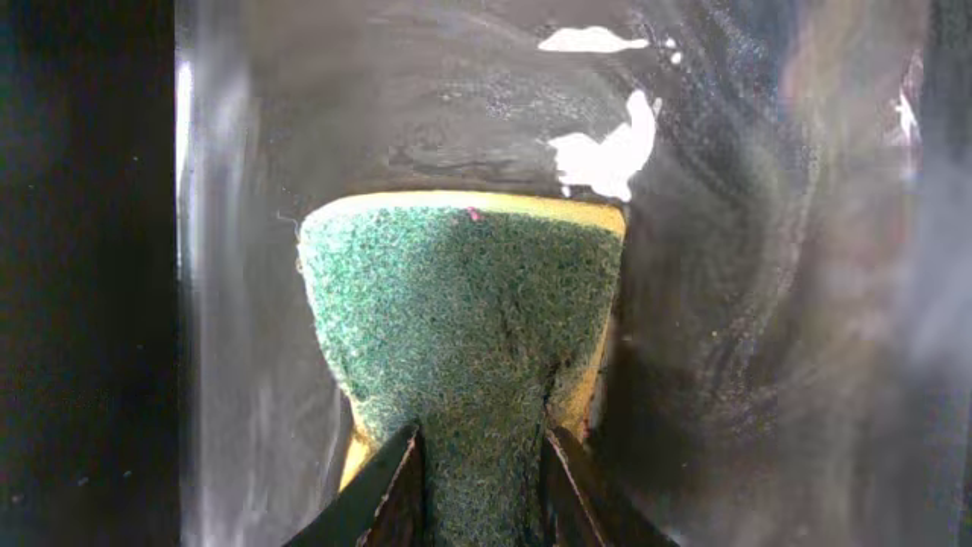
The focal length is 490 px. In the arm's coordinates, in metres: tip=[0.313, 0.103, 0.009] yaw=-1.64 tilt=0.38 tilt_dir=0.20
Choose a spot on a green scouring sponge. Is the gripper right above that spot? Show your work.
Green scouring sponge: pixel (462, 304)
Spot straight below the gripper: (480, 452)
Error right in the picture: about -0.004 m
Error up in the picture: about 0.029 m
Picture right, in the arm's axes = (cos(yaw), sin(yaw)) = (cos(-1.64), sin(-1.64)) = (-0.069, -0.998)
Picture up, in the arm's axes = (-sin(yaw), cos(yaw)) = (0.998, -0.069)
Move = error right * picture right + error up * picture up = -0.004 * (-0.069, -0.998) + 0.029 * (0.998, -0.069) = (0.029, 0.002) m
New position = tip + move = (0.313, 0.103) + (0.029, 0.002) = (0.342, 0.105) m
Length of the move = sqrt(0.029^2 + 0.002^2) = 0.029 m
Lined up (within 0.02 m)? 0.029 >= 0.02, so no
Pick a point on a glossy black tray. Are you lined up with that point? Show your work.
Glossy black tray: pixel (761, 379)
Spot straight below the gripper: (480, 452)
Error right in the picture: about 0.057 m
Error up in the picture: about 0.012 m
Picture right, in the arm's axes = (cos(yaw), sin(yaw)) = (cos(-1.64), sin(-1.64)) = (-0.069, -0.998)
Picture up, in the arm's axes = (-sin(yaw), cos(yaw)) = (0.998, -0.069)
Move = error right * picture right + error up * picture up = 0.057 * (-0.069, -0.998) + 0.012 * (0.998, -0.069) = (0.008, -0.058) m
New position = tip + move = (0.313, 0.103) + (0.008, -0.058) = (0.321, 0.045) m
Length of the move = sqrt(0.008^2 + (-0.058)^2) = 0.059 m
Lined up (within 0.02 m)? 0.059 >= 0.02, so no
